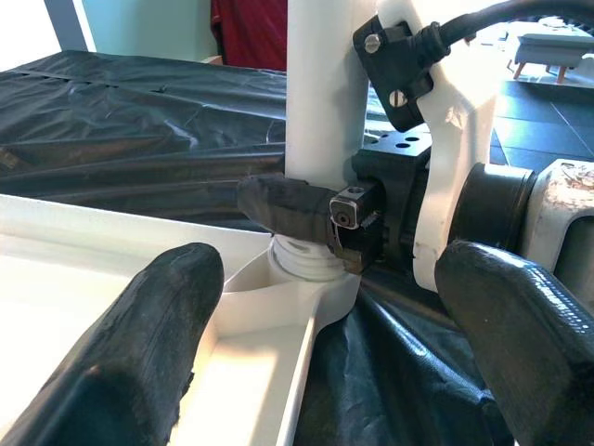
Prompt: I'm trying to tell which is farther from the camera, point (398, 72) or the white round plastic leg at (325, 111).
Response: The more distant is the white round plastic leg at (325, 111).

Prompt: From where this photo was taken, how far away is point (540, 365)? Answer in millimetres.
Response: About 63 mm from the camera.

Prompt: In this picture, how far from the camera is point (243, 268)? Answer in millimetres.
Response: 181 mm or so.

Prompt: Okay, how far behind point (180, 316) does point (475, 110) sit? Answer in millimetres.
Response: 49 mm more distance.

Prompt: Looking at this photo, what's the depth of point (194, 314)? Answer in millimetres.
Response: Estimated at 80 mm.

